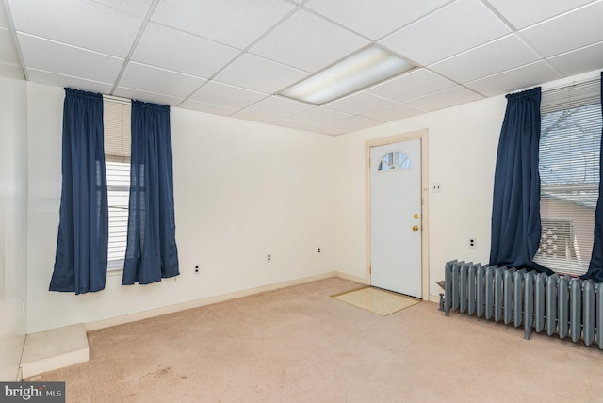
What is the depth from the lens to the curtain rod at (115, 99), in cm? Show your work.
Opposite edges: (102, 97), (131, 101)
Physical size across the line of sight: about 32.0 cm
Apparent size = sqrt((131 - 102)^2 + (101 - 97)^2) = 29 px
Focal length: about 310 px
Distance from the camera = focal length * physical size / apparent size = 310 * 32.0 / 29 = 342.1 cm
